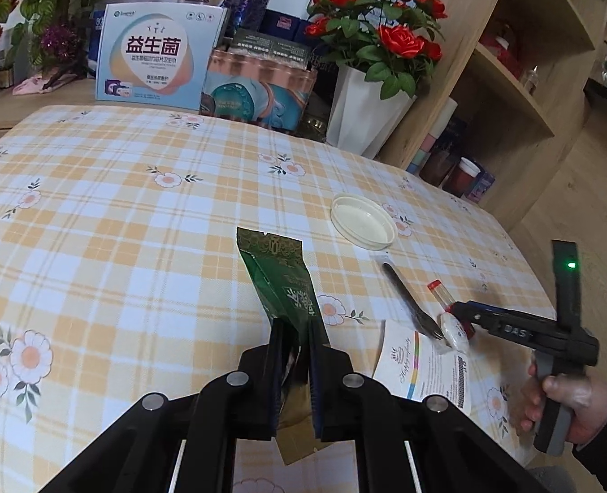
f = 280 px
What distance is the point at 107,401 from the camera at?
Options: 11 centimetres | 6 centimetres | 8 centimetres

11 centimetres

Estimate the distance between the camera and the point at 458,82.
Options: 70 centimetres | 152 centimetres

70 centimetres

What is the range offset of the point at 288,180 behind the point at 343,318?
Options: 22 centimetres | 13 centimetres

13 centimetres

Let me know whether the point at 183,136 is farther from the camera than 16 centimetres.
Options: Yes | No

Yes

